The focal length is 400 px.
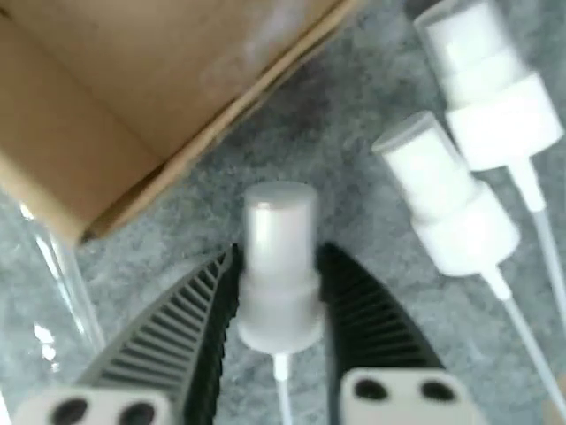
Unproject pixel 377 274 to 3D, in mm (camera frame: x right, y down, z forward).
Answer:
(30, 18, 125)

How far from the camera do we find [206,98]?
112 millimetres

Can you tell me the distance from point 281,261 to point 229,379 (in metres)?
0.05

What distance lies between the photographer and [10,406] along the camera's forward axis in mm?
138

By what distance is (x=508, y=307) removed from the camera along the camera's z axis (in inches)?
5.01

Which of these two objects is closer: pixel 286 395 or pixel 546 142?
pixel 546 142

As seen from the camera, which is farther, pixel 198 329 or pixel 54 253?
pixel 54 253

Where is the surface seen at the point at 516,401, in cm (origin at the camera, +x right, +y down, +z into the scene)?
(8.2, 6.5, 14.0)

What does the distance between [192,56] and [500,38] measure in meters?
0.08

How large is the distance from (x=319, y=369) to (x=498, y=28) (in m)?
0.11

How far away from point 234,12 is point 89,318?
0.10 metres

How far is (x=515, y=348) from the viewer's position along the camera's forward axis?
13.4 centimetres

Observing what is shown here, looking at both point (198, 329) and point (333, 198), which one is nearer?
point (198, 329)

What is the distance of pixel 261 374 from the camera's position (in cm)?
13.2

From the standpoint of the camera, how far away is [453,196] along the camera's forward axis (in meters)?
0.10

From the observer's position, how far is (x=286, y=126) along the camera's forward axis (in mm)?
112

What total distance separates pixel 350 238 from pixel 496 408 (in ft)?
0.27

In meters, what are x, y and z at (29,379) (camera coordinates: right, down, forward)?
(-0.085, 0.055, 0.134)

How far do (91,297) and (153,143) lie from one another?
2.11 inches

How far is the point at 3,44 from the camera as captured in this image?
9.5cm

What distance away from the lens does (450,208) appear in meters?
0.10
